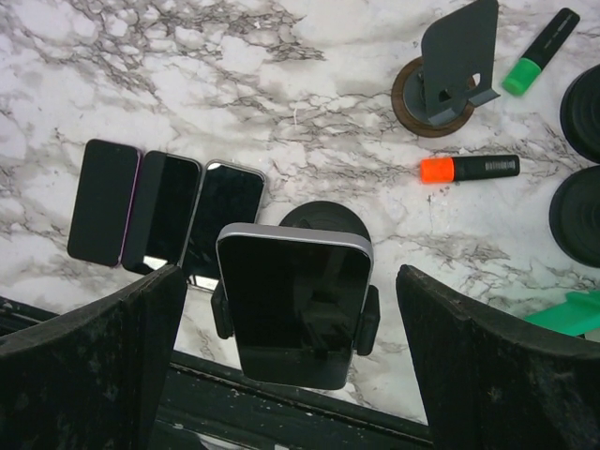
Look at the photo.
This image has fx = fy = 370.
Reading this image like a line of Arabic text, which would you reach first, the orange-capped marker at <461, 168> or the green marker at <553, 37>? the green marker
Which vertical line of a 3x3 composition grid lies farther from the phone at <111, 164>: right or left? right
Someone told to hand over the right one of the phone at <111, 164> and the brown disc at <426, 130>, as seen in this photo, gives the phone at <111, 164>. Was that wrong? yes
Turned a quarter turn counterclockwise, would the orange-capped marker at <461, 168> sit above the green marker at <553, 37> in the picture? no
